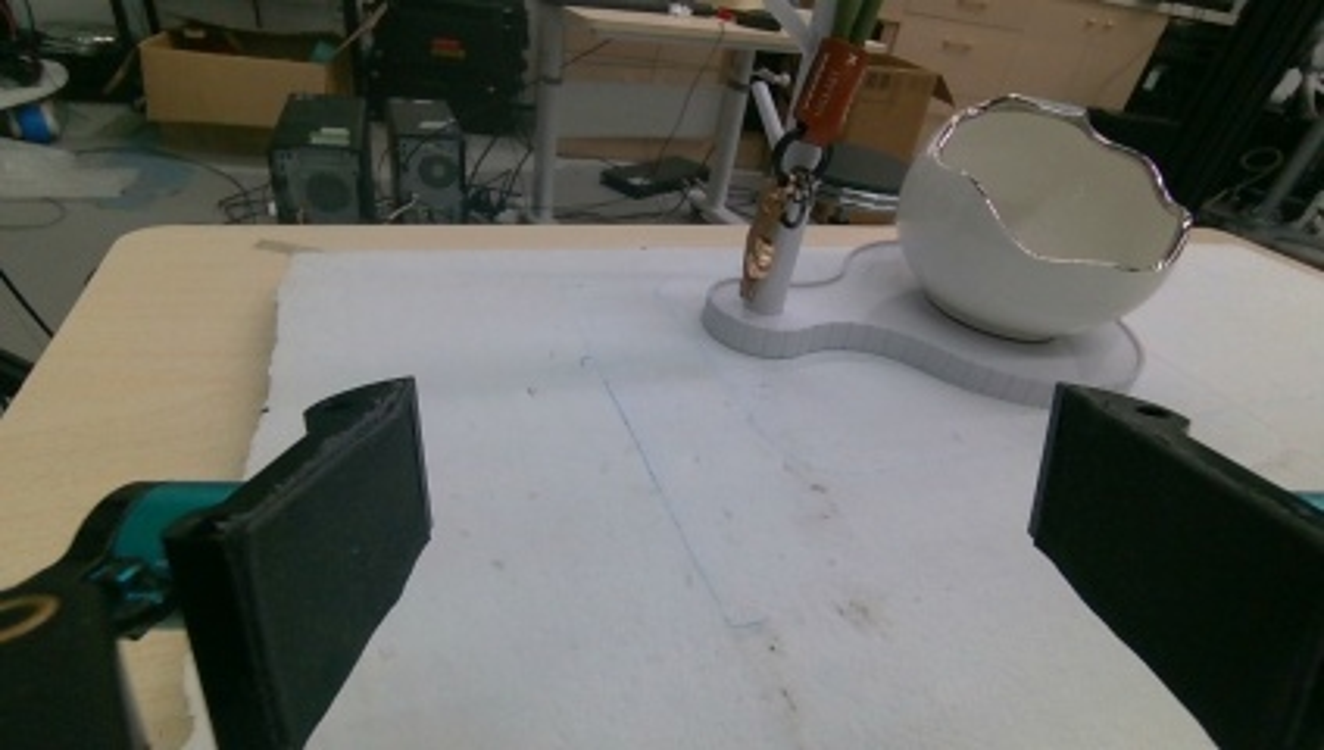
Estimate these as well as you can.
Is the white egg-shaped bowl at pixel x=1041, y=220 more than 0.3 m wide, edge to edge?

no

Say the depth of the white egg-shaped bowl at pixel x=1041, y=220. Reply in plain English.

0.394 m, roughly.

